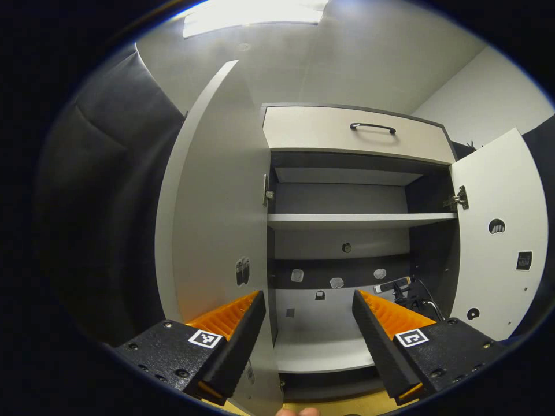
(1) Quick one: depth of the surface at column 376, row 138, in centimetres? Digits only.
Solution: 34.7
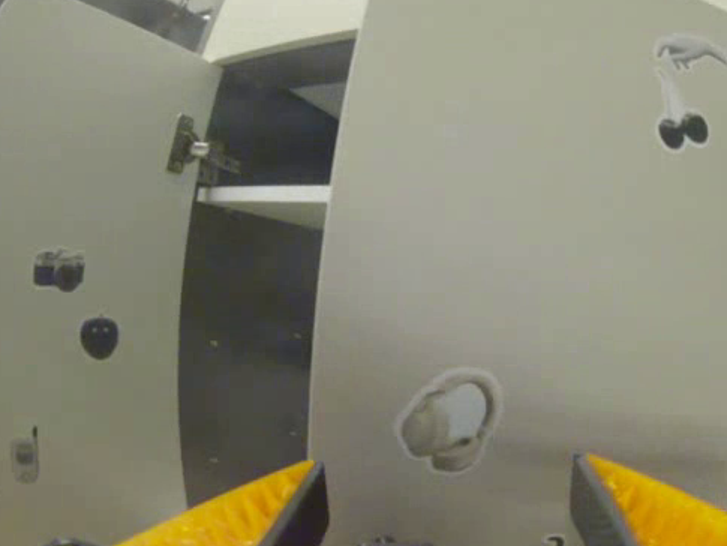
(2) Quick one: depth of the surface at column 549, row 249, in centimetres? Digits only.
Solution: 20.2
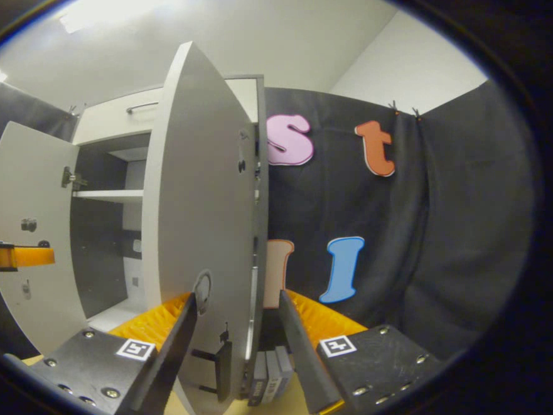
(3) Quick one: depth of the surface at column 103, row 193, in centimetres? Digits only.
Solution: 34.0
